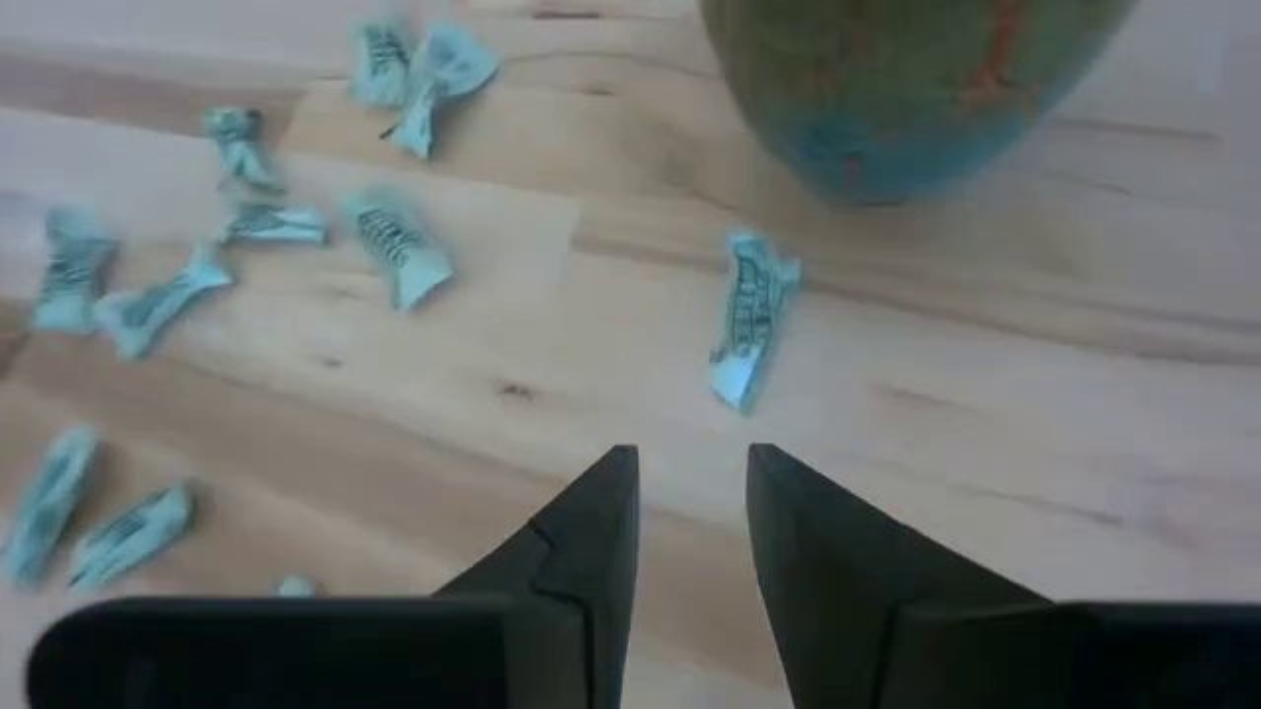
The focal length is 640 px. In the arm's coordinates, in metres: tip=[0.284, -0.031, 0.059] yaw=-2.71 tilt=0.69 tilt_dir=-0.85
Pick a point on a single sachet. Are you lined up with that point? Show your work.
Single sachet: pixel (749, 316)
Spot straight below the gripper: (732, 503)
Gap right in the picture ≈ 0.009 m
Gap up in the picture ≈ 0.054 m
Picture right, in the arm's axes = (cos(yaw), sin(yaw)) = (cos(-2.71), sin(-2.71)) = (-0.908, -0.418)
Picture up, in the arm's axes = (-sin(yaw), cos(yaw)) = (0.418, -0.908)
Move = gap right · picture right + gap up · picture up = 0.009 · (-0.908, -0.418) + 0.054 · (0.418, -0.908) = (0.014, -0.053) m
Goal = tip + move = (0.284, -0.031) + (0.014, -0.053) = (0.298, -0.084) m
Length of the move = √(0.014² + (-0.053)²) = 0.055 m
Lined up (within 0.02 m)? 0.055 ≥ 0.02, so no
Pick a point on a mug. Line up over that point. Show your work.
Mug: pixel (907, 79)
Spot straight below the gripper: (732, 503)
Gap right in the picture ≈ 0.045 m
Gap up in the picture ≈ 0.077 m
Picture right, in the arm's axes = (cos(yaw), sin(yaw)) = (cos(-2.71), sin(-2.71)) = (-0.908, -0.418)
Picture up, in the arm's axes = (-sin(yaw), cos(yaw)) = (0.418, -0.908)
Move = gap right · picture right + gap up · picture up = 0.045 · (-0.908, -0.418) + 0.077 · (0.418, -0.908) = (-0.009, -0.089) m
Goal = tip + move = (0.284, -0.031) + (-0.009, -0.089) = (0.275, -0.120) m
Length of the move = √((-0.009)² + (-0.089)²) = 0.089 m
Already lined up (within 0.02 m)? 0.089 ≥ 0.02, so no
